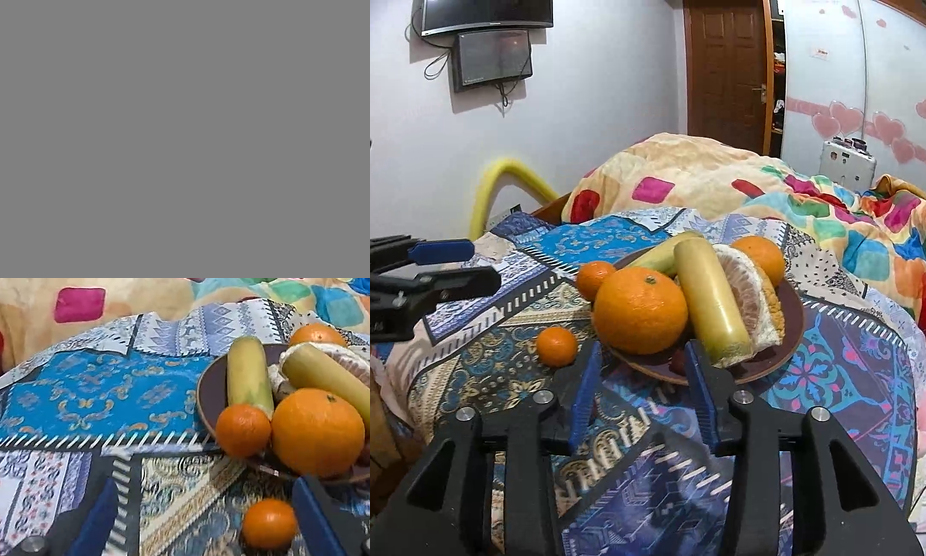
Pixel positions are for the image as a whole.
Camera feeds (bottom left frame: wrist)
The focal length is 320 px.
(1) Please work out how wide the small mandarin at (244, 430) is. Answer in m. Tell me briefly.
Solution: For the small mandarin at (244, 430), the width is 0.037 metres.
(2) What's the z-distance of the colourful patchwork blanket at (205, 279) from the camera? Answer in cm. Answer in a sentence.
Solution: The distance from the camera to the colourful patchwork blanket at (205, 279) is 60.2 centimetres.
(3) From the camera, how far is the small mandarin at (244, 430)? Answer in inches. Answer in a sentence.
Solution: Measured from the camera, the small mandarin at (244, 430) is 8.1 inches away.
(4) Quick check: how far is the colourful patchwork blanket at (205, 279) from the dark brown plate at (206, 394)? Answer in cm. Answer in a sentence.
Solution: The real-world distance between the colourful patchwork blanket at (205, 279) and the dark brown plate at (206, 394) is approximately 39.3 centimetres.
